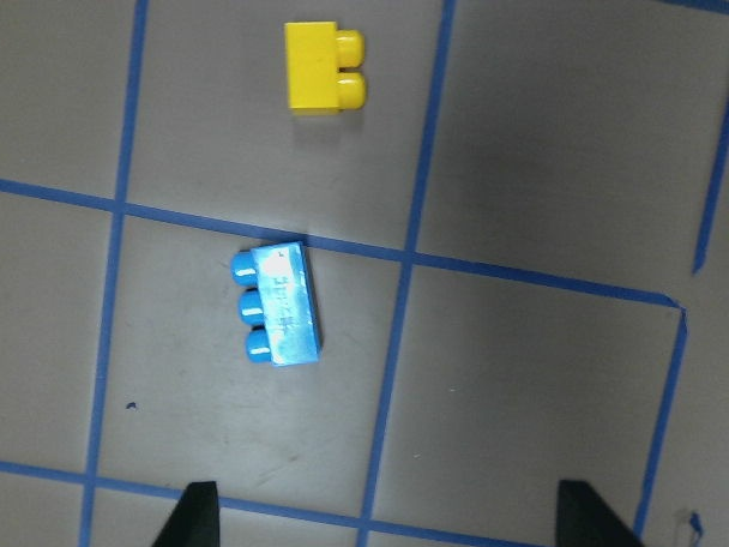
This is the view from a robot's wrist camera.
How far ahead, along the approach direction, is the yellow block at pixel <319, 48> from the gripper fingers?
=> 27.7 cm
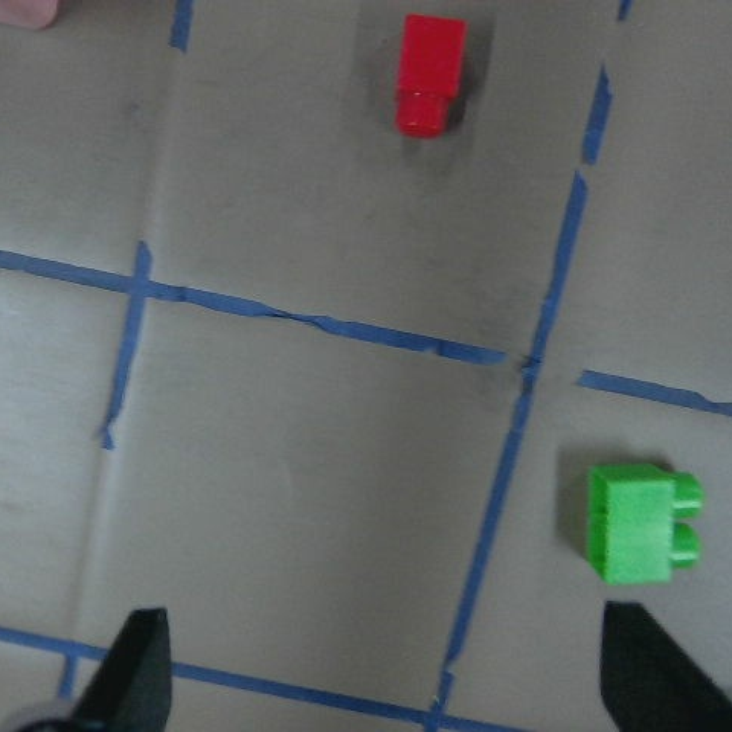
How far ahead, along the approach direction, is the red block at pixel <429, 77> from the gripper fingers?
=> 22.8 cm
